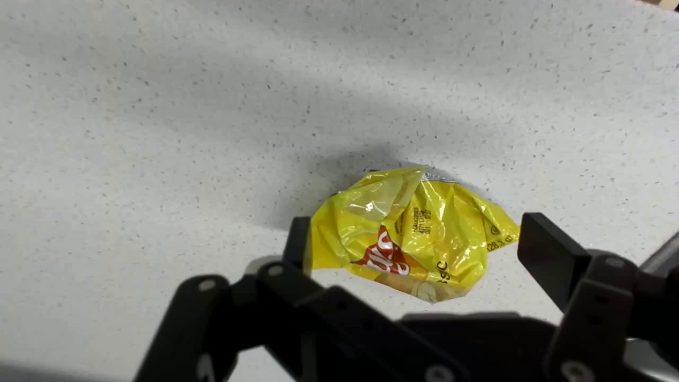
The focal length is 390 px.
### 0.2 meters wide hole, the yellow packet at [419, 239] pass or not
yes

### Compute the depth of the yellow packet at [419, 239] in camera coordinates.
The yellow packet at [419, 239] appears at a camera distance of 10.6 inches.

